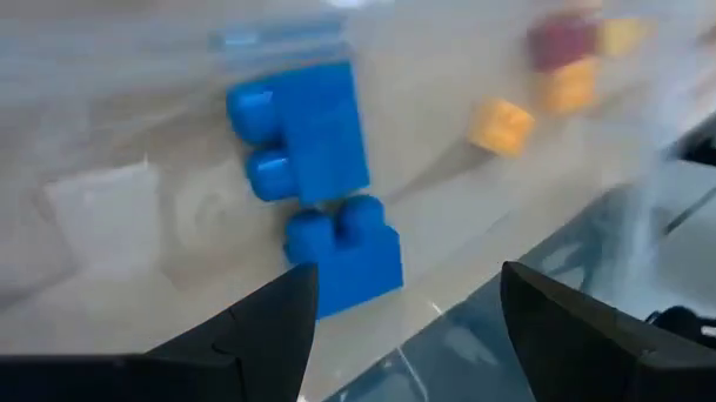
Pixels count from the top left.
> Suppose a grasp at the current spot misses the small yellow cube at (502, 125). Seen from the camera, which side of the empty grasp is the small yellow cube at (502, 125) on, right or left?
right
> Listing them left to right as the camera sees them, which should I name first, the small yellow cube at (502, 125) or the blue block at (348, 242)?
the blue block
